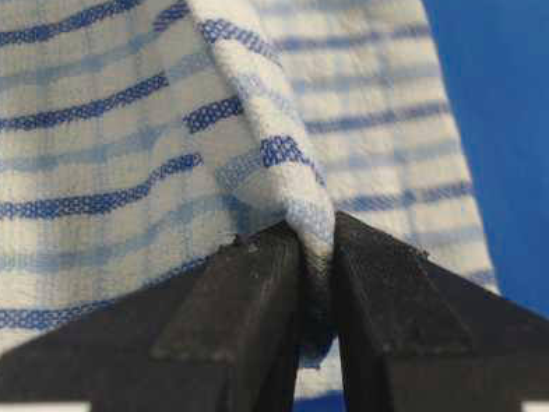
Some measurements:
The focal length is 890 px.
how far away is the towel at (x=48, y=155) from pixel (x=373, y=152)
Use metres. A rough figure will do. 0.09
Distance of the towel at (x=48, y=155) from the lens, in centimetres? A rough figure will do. 24
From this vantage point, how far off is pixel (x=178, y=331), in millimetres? 100
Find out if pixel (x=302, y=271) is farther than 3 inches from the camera Yes.
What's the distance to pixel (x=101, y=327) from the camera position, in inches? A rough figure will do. 4
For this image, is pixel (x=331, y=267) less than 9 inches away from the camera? Yes.
